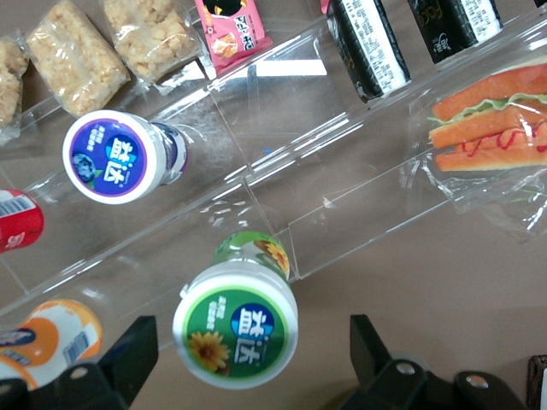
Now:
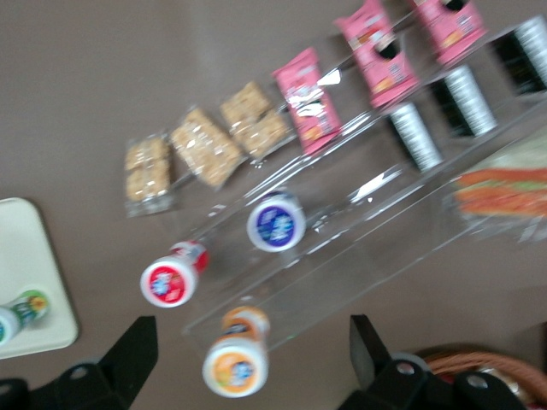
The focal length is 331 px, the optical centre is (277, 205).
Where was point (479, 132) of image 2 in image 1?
[479, 37]
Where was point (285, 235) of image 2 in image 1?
[123, 176]
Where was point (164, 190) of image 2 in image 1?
[4, 119]
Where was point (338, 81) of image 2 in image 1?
out of view
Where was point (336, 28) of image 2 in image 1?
out of view
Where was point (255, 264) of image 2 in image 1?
[147, 243]
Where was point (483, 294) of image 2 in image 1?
[456, 312]
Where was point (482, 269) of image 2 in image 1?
[458, 278]
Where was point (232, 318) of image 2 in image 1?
[28, 316]
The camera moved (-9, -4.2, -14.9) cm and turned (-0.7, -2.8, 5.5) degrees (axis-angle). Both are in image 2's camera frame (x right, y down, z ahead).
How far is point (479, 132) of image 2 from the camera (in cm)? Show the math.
Match in image 1: (479, 37)
Lens distortion: small
Without the rotation = (479, 37) rotated by (0.7, 2.8, -5.5) degrees = (485, 6)
Disparity in y = 6 - 132 = -126 px
Pixels from centre = 6 - 205 = -199 px
Depth = (focal length · move down - pixels from centre · move ahead) / disparity = (331 · (-4.2) - (-199) · (-14.9)) / (-126) = (-1390.2 - 2965.1) / (-126) = -4355.3 / (-126) = 34.6 cm
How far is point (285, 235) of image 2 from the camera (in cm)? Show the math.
Match in image 1: (123, 176)
Lens distortion: small
Without the rotation = (123, 176) rotated by (0.7, 2.8, -5.5) degrees = (140, 186)
Disparity in x = 140 - 285 = -145 px
Pixels from centre = 140 - 277 = -137 px
Depth = (focal length · move right - pixels from centre · move ahead) / disparity = (331 · (-9) - (-137) · (-14.9)) / (-145) = (-2979 - 2041.3) / (-145) = -5020.3 / (-145) = 34.6 cm
